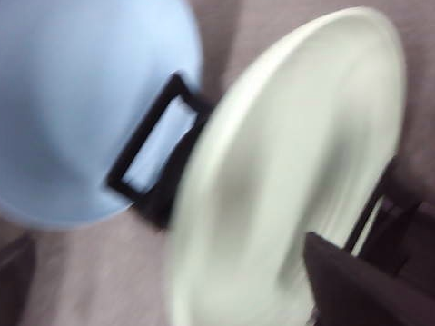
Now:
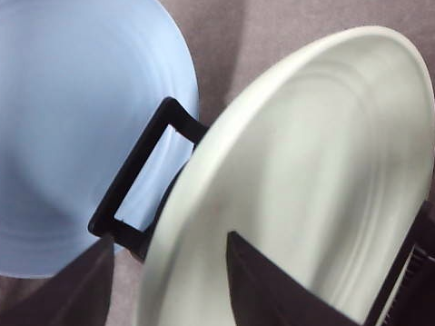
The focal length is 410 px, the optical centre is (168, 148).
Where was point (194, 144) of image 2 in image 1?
[195, 116]
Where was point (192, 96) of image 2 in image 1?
[195, 72]
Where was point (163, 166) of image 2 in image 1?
[166, 134]
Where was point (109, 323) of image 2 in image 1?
[113, 274]
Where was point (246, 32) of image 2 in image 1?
[242, 19]
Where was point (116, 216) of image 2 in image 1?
[126, 175]
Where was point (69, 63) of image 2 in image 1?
[90, 35]
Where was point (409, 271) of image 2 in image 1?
[377, 222]
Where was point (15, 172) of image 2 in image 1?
[39, 130]
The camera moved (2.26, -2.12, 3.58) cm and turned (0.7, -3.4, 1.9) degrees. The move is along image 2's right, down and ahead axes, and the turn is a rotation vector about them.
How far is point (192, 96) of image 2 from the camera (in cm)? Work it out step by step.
Match in image 1: (195, 72)
Lens distortion: small
Without the rotation = (195, 72) rotated by (-0.7, 3.4, -1.9) degrees = (217, 76)
Disparity in x = 217 − 192 = 25 px
Pixels from centre = 217 − 168 = 49 px
Depth = (focal length × move right − pixels from centre × move ahead) / disparity = (410 × 2.26 − 49 × 3.58) / 25 = (926.6 − 175.42) / 25 = 751.18 / 25 = 30.0 cm
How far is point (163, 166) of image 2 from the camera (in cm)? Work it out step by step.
Match in image 1: (166, 134)
Lens distortion: small
Without the rotation = (166, 134) rotated by (-0.7, 3.4, -1.9) degrees = (190, 139)
Disparity in x = 190 − 163 = 27 px
Pixels from centre = 190 − 168 = 22 px
Depth = (focal length × move right − pixels from centre × move ahead) / disparity = (410 × 2.26 − 22 × 3.58) / 27 = (926.6 − 78.76) / 27 = 847.84 / 27 = 31.4 cm
